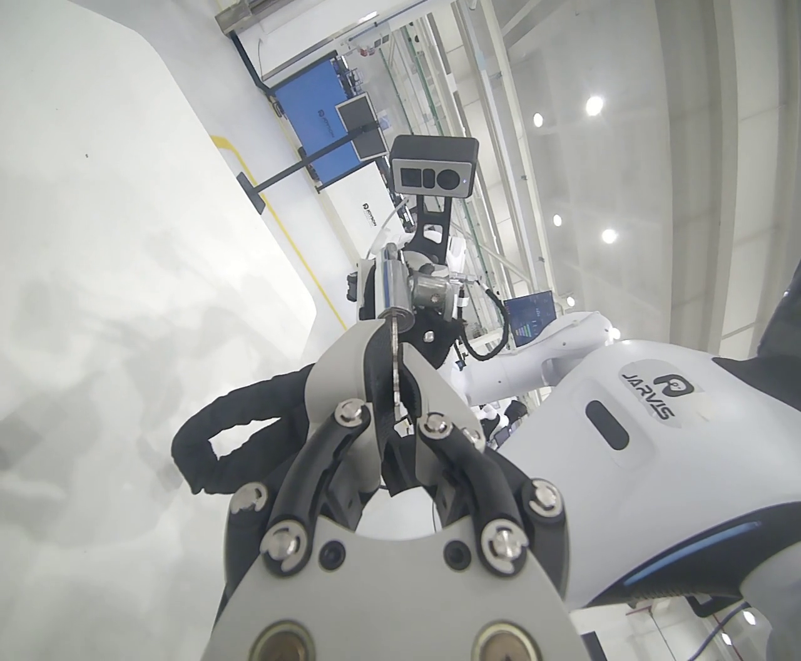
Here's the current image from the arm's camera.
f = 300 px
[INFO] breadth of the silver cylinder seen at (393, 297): 1.8 centimeters
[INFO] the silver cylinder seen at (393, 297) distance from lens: 15.2 centimeters
